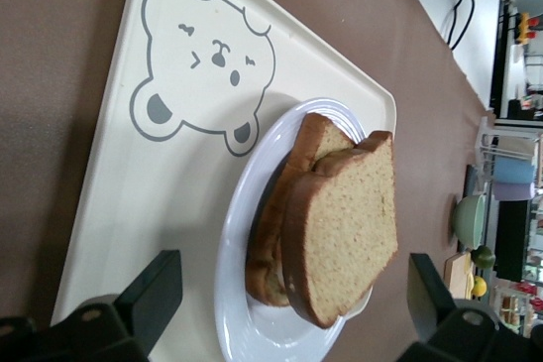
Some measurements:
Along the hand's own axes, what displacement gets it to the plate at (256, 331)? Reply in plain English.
0.034 meters left, 0.086 meters down and 0.091 meters forward from the fingertips.

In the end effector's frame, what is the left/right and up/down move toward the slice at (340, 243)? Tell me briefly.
Go 0.024 meters right and 0.025 meters down.

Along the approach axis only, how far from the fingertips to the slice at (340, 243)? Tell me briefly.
Approximately 0.096 meters.

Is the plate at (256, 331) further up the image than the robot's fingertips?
No.

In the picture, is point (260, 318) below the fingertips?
Yes.

